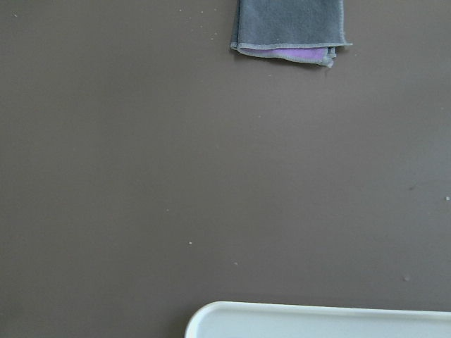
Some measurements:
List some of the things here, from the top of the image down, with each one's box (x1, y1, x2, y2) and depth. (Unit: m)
- gray folded cloth: [230, 0, 352, 67]; 0.387 m
- white tray: [185, 301, 451, 338]; 0.320 m

